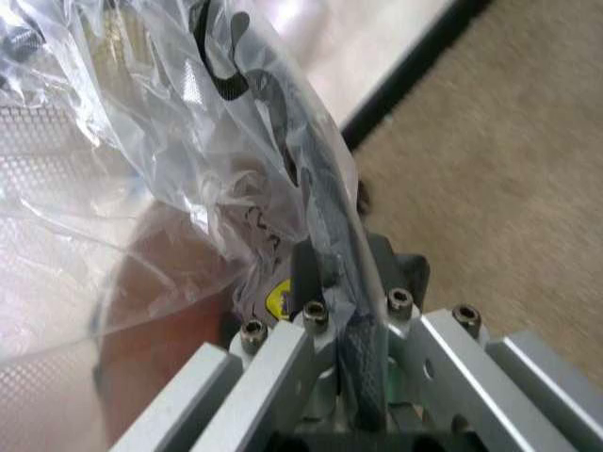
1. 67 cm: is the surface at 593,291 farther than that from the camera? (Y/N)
N
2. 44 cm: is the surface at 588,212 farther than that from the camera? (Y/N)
N
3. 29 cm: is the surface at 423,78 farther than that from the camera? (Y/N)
Y
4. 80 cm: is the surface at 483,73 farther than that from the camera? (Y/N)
N
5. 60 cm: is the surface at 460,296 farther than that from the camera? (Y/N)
N
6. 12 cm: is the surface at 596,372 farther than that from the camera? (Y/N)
Y
